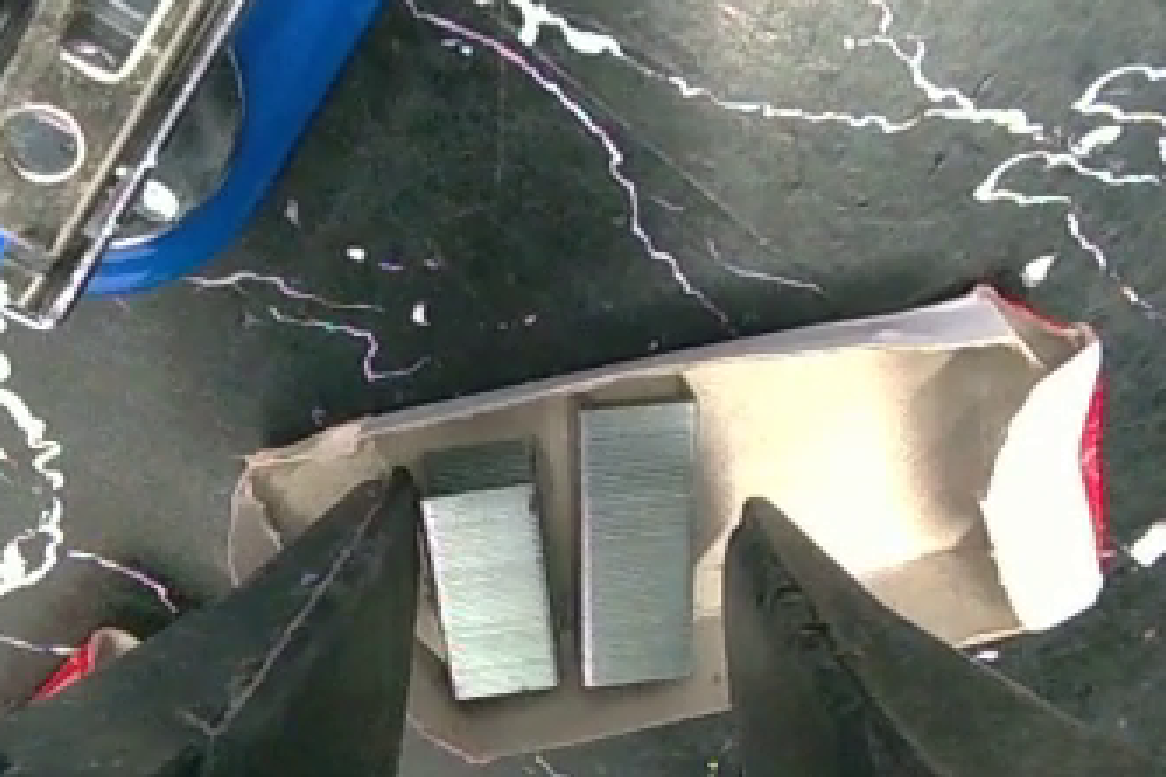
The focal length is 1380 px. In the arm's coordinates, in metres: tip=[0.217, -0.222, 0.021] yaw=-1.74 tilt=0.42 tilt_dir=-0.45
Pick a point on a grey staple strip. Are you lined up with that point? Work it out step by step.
Grey staple strip: at (642, 449)
Going straight down, the gripper lands at: (563, 519)
Offset right in the picture ≈ 0.008 m
Offset up in the picture ≈ 0.009 m
Picture right, in the arm's axes = (cos(yaw), sin(yaw)) = (cos(-1.74), sin(-1.74)) = (-0.168, -0.986)
Picture up, in the arm's axes = (-sin(yaw), cos(yaw)) = (0.986, -0.168)
Move = offset right × picture right + offset up × picture up = 0.008 × (-0.168, -0.986) + 0.009 × (0.986, -0.168) = (0.008, -0.009) m
Target = tip + move = (0.217, -0.222) + (0.008, -0.009) = (0.225, -0.231) m
Length of the move = √(0.008² + (-0.009)²) = 0.012 m
Lined up (within 0.02 m)? 0.012 < 0.02, so yes
